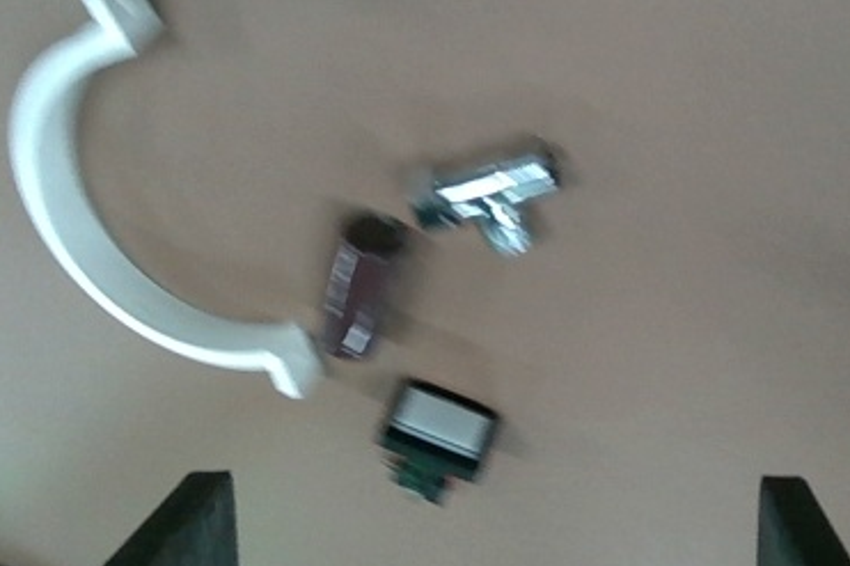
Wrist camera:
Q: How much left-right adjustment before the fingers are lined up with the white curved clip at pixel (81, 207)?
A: left 20.7 cm
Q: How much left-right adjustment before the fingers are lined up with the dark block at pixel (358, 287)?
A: left 7.2 cm
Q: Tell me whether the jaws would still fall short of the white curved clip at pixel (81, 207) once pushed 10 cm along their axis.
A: yes
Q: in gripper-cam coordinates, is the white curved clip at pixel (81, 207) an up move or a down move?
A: up
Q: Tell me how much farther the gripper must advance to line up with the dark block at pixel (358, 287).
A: about 21.0 cm
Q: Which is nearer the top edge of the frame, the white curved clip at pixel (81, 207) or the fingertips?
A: the white curved clip at pixel (81, 207)
